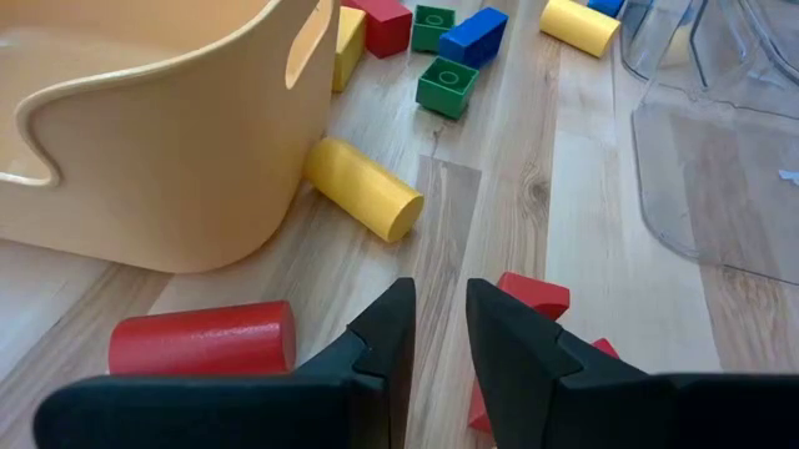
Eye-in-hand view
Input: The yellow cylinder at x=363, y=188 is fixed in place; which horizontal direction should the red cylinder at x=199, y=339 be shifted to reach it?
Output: Right
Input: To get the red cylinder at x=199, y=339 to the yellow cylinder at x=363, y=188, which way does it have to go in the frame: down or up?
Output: Up
